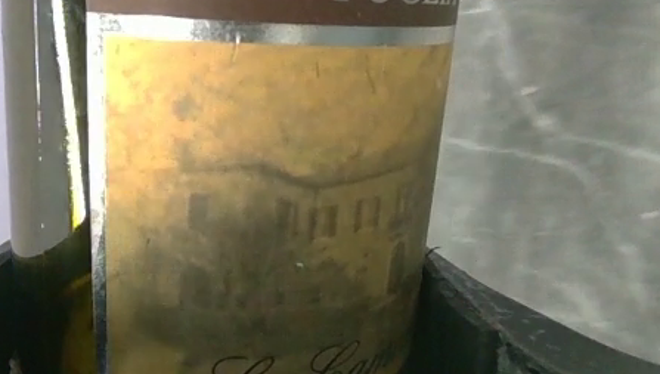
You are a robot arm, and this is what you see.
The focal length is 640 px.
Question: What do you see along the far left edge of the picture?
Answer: It looks like part of a shiny glass bottle, with a yellowish-green tint.

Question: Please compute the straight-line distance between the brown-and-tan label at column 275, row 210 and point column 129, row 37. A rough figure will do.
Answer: ~1 in

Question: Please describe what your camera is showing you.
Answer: I see a close-up of a label, mostly tan with a brown band at the top and a silvery border, showing a faded building and some cursive writing. A glassy, yellowish-green object stands to its left, and dark, rough-looking edges are visible on both sides near the bottom. To the right is a grey surface with pale streaks.

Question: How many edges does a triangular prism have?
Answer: A triangular prism has nine edges.

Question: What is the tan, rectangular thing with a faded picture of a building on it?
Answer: A bottle label

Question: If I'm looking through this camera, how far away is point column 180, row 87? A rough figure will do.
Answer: ~3 in

